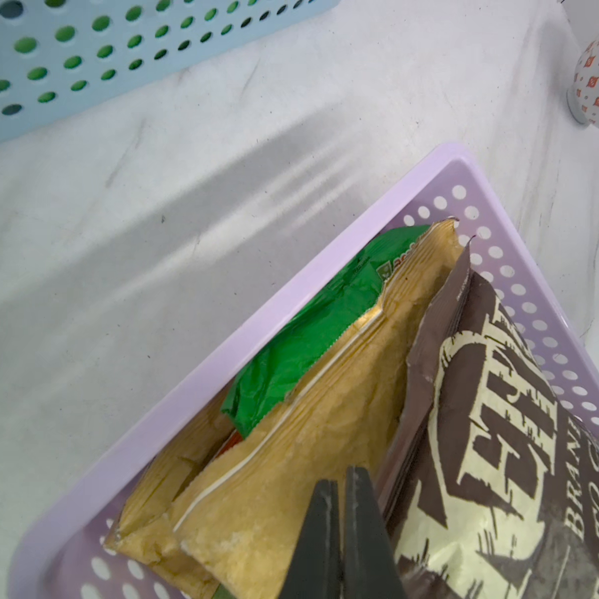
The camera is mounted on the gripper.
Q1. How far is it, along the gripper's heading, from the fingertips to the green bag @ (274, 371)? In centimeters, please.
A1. Estimated 5.4 centimeters.

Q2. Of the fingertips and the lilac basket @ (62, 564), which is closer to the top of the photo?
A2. The fingertips are nearer the top of the photo than the lilac basket @ (62, 564).

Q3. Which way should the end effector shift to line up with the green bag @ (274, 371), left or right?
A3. It's left for the green bag @ (274, 371).

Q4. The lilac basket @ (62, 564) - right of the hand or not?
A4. no

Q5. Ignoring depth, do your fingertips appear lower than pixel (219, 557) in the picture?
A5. No.

